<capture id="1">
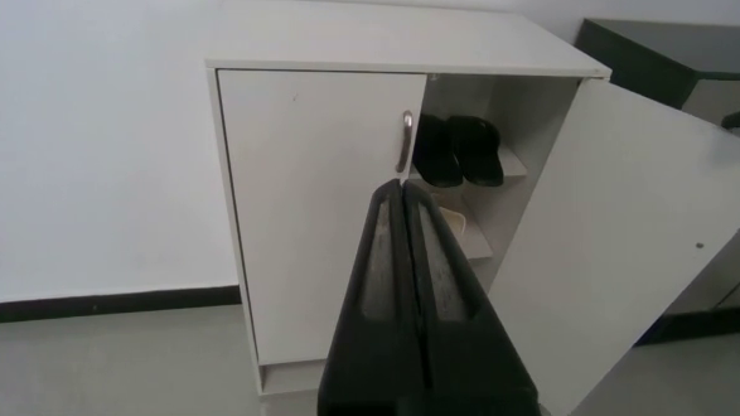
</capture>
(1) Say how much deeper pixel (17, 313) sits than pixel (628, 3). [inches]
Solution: 8.8
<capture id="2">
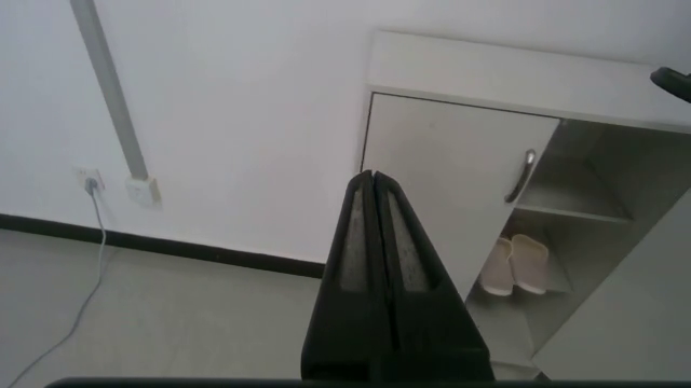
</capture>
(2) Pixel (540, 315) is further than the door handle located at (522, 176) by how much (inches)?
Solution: 15.8
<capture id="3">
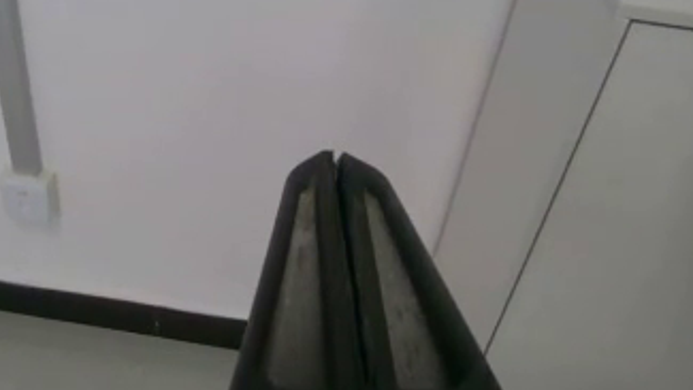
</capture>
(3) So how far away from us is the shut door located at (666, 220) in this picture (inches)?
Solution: 25.4
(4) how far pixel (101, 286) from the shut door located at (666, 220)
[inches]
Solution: 35.0
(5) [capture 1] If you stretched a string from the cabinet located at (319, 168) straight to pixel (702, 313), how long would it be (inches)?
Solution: 52.7
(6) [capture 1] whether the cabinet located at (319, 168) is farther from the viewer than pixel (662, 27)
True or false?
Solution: false
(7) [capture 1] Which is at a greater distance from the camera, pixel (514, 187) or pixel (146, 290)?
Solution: pixel (146, 290)
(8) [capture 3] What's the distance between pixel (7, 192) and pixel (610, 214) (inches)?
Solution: 32.9
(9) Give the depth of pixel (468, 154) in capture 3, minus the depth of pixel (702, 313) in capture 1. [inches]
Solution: -12.2
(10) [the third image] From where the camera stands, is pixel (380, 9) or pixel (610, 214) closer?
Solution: pixel (610, 214)
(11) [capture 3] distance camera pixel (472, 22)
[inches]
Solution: 34.1
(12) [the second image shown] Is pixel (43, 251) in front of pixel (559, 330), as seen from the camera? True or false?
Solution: false
